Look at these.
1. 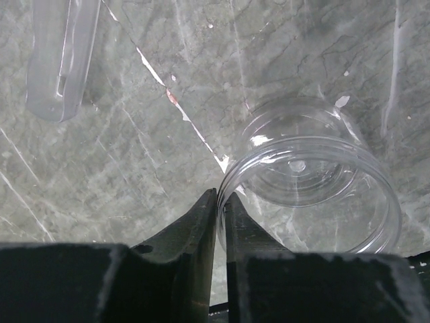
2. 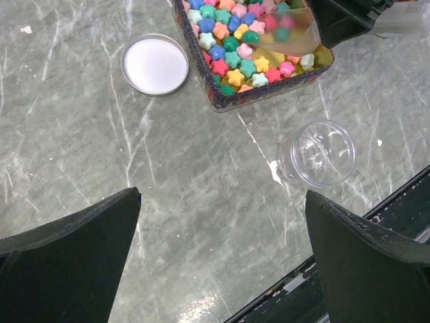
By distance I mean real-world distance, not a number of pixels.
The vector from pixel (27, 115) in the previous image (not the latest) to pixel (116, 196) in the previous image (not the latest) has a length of 3.2 inches.
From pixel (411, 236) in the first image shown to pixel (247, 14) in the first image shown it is 7.1 inches.
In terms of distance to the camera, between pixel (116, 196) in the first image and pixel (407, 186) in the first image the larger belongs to pixel (116, 196) in the first image.
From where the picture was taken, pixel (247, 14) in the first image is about 5.7 inches away.
